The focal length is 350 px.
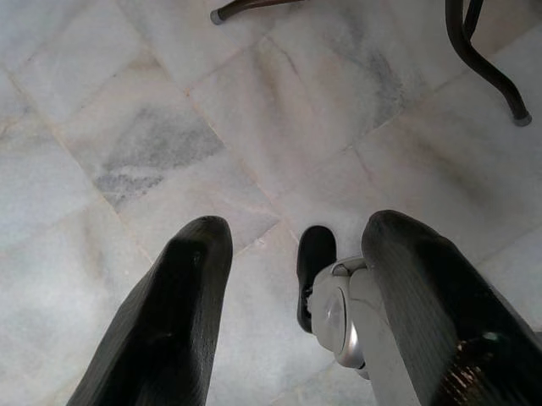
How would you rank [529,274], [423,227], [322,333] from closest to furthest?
[423,227]
[322,333]
[529,274]

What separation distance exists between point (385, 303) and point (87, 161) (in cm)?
71.1

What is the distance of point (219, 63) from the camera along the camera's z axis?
679mm

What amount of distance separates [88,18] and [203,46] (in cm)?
24.3

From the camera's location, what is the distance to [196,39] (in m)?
0.683

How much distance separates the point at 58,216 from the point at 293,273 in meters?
0.469

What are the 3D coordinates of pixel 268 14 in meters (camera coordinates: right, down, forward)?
(-0.011, -0.374, 0.683)

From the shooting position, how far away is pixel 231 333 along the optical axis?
0.647 m

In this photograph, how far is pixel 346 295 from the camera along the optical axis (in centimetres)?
28.5

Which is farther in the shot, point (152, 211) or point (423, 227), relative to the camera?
point (152, 211)

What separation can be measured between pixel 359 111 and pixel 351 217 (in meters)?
0.208

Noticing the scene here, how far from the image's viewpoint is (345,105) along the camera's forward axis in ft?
2.198

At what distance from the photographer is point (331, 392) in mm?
637

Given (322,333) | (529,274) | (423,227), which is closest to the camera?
(423,227)

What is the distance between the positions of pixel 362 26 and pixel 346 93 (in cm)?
13.9

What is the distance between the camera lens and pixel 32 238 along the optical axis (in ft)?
2.193

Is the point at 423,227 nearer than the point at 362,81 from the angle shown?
Yes

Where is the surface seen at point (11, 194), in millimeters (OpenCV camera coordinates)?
(-515, -16, 674)

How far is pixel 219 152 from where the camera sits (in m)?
0.669

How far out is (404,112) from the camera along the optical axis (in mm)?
666

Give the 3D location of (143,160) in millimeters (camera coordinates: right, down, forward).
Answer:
(-253, -82, 671)

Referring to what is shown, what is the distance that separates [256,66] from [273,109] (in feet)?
0.306

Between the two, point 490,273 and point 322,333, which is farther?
point 490,273
